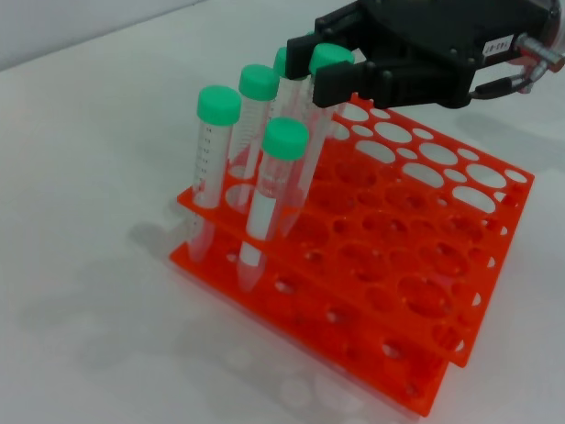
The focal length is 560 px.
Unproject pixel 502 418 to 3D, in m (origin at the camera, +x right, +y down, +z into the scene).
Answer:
(0.120, 0.113, 0.311)

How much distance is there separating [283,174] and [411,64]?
0.081 m

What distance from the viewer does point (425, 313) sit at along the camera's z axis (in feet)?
1.010

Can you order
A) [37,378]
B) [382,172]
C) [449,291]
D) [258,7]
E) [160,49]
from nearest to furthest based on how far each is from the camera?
[37,378] → [449,291] → [382,172] → [160,49] → [258,7]

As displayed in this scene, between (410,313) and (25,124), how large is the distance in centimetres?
30.2

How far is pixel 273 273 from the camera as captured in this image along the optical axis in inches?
13.25

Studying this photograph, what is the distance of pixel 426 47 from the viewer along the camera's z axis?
27.2 centimetres

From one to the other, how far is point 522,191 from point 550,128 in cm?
26.0

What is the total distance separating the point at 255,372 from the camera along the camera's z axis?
0.970 feet

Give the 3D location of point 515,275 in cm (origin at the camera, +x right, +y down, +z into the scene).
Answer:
(16.7, 4.6, 40.5)

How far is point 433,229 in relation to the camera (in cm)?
34.7

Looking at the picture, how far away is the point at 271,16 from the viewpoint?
66.0 centimetres

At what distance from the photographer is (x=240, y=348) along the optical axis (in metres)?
0.304

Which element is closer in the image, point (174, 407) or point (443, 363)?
point (174, 407)

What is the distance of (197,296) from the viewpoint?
324 millimetres

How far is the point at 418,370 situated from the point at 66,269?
0.205m

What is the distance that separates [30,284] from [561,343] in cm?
32.4

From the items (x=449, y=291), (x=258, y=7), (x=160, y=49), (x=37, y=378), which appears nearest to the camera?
(x=37, y=378)

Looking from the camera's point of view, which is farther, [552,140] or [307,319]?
[552,140]

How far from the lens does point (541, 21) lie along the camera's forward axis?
31.1cm

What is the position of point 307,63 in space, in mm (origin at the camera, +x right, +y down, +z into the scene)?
(14, -81, 305)

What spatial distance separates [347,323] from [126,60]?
325mm

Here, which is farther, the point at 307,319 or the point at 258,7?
the point at 258,7
